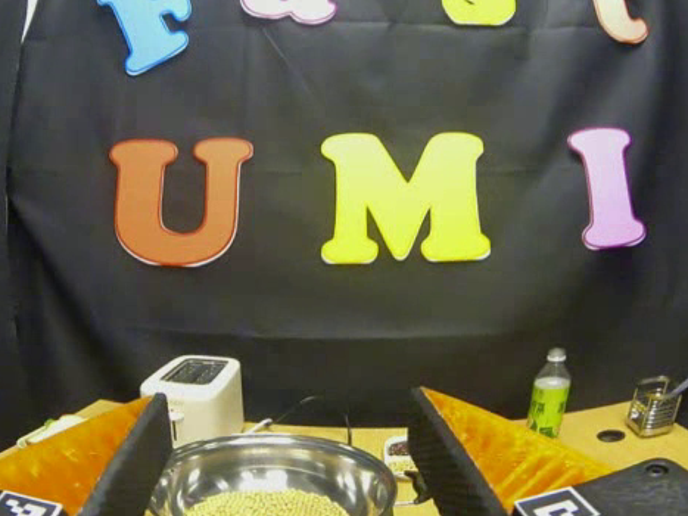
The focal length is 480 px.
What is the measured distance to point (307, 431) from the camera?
840mm

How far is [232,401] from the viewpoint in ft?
2.23

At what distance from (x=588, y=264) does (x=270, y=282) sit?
647mm

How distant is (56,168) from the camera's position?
0.88 meters

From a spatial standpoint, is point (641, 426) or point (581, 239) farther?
point (581, 239)

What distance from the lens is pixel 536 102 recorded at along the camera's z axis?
89.7 centimetres

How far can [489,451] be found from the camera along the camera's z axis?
0.11m

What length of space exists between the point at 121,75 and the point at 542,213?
969 mm

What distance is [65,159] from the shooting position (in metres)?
0.88

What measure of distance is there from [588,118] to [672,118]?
246mm

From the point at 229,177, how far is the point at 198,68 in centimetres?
29.1

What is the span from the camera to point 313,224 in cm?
90.7

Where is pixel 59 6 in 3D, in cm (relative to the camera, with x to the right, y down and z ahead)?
(-70.8, -69.9, 86.2)

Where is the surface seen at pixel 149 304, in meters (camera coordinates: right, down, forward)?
(-0.390, 0.116, 0.896)

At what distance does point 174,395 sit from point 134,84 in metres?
0.75

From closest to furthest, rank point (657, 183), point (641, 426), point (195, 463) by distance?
point (195, 463) → point (641, 426) → point (657, 183)

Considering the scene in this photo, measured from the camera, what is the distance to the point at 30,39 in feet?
2.82

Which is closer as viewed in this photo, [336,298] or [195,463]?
[195,463]

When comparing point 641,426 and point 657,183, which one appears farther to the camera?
point 657,183

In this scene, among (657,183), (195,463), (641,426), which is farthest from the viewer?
(657,183)

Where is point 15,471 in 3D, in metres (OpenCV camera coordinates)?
(-0.077, 0.064, 0.084)

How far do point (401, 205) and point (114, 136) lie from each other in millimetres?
630

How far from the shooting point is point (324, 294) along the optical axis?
0.91m
